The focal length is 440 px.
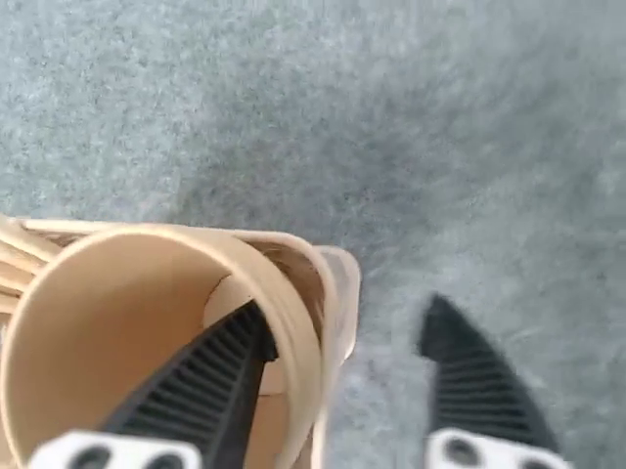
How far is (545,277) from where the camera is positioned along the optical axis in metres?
0.255

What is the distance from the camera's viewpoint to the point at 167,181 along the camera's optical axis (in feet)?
1.000

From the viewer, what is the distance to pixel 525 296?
0.256 m

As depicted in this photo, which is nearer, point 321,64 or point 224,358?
point 224,358

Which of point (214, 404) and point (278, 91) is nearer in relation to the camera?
point (214, 404)

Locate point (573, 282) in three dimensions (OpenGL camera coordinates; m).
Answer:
(0.144, -0.027, -0.252)

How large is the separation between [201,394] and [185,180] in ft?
0.766

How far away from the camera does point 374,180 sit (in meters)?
0.276

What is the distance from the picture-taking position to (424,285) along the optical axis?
0.266 m

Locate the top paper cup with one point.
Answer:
(118,323)

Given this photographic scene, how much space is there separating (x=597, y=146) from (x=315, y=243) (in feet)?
0.571

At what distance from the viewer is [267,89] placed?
29.4 centimetres

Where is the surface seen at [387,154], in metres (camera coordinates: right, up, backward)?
(0.042, 0.050, -0.276)

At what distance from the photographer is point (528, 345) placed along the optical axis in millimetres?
254

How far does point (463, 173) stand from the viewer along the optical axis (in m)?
0.267

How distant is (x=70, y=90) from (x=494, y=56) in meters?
0.292

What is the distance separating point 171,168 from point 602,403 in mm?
300
